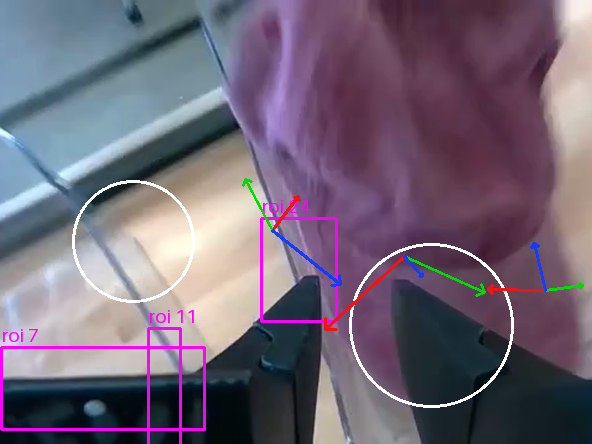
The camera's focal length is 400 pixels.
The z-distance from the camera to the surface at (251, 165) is 30.4 cm.
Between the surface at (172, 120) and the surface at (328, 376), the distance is 22.6 cm.
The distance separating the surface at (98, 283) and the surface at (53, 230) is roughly 5.7 cm.
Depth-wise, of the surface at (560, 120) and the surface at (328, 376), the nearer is the surface at (328, 376).
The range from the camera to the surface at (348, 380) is 23.9 cm.
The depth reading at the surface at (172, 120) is 32.3 cm.
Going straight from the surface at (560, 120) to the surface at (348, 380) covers 24.0 cm.
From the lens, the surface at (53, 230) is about 30.5 cm away.
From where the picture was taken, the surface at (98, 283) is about 29.0 cm away.
